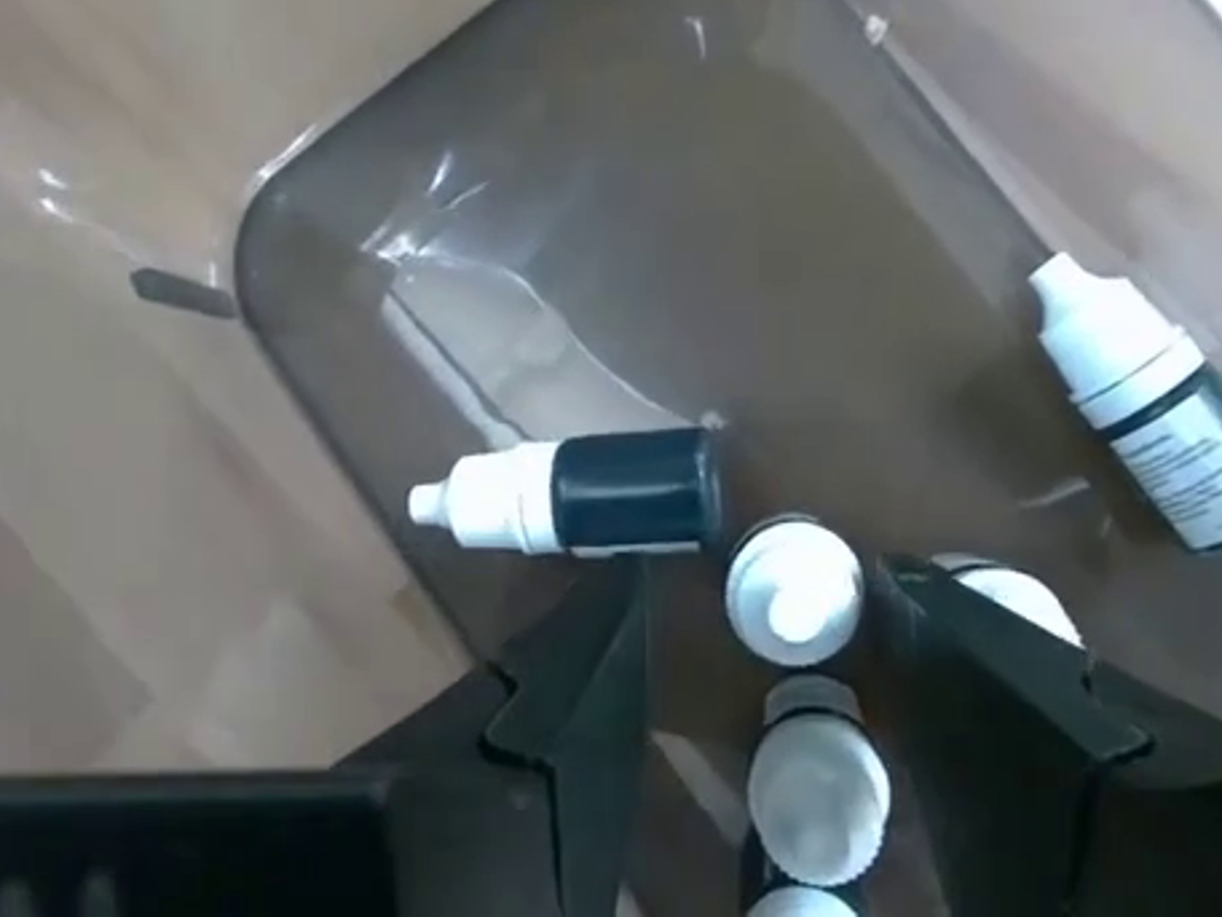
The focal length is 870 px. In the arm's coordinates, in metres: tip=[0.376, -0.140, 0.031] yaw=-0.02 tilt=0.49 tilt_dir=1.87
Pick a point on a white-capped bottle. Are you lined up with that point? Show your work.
White-capped bottle: at (789, 591)
Going straight down, the gripper lands at: (770, 584)
Gap right in the picture ≈ 0.003 m
Gap up in the picture ≈ 0.000 m
Picture right, in the arm's axes = (cos(yaw), sin(yaw)) = (cos(-0.02), sin(-0.02)) = (1.000, -0.020)
Picture up, in the arm's axes = (-sin(yaw), cos(yaw)) = (0.020, 1.000)
Move = gap right * picture right + gap up * picture up = 0.003 * (1.000, -0.020) + 0.000 * (0.020, 1.000) = (0.003, 0.000) m
Target = tip + move = (0.376, -0.140) + (0.003, 0.000) = (0.379, -0.140) m
Length of the move = sqrt(0.003^2 + 0.000^2) = 0.003 m
Lined up (within 0.02 m)? 0.003 < 0.02, so yes
